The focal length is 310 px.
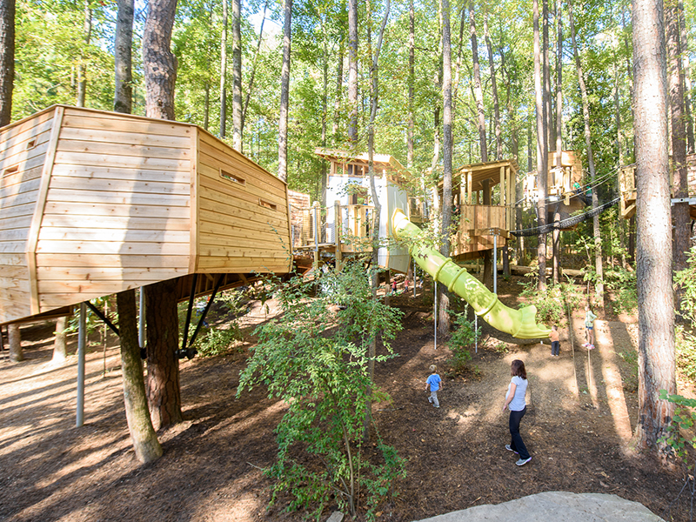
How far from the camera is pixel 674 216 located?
8433 mm

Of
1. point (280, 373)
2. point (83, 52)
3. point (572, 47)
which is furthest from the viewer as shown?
point (572, 47)

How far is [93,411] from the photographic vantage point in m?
6.38

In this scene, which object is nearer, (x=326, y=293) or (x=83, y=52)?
(x=326, y=293)

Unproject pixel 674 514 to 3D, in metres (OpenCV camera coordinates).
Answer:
(3.63, 2.81, 3.27)

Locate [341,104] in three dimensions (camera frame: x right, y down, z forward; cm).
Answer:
(-14, -420, 847)

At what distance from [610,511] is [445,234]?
6.61 metres

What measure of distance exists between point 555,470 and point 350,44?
9.03 m

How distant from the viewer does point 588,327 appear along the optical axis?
752cm

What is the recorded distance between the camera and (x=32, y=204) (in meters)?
3.35

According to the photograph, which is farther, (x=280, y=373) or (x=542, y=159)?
(x=542, y=159)

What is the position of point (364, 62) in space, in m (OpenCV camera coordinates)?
(0.38, -4.43, 6.98)

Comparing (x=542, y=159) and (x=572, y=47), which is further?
(x=572, y=47)

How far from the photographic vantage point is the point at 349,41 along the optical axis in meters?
7.13

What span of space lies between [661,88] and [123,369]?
28.9 ft

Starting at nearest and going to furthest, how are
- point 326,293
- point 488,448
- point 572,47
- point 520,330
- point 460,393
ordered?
point 326,293, point 488,448, point 460,393, point 520,330, point 572,47

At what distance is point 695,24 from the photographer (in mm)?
14347

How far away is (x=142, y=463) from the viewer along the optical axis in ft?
15.6

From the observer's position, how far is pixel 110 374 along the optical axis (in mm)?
8409

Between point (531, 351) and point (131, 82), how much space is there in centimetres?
1090

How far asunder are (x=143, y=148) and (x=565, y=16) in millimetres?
20022

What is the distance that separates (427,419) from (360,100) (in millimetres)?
8855

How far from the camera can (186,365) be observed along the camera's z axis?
29.4ft
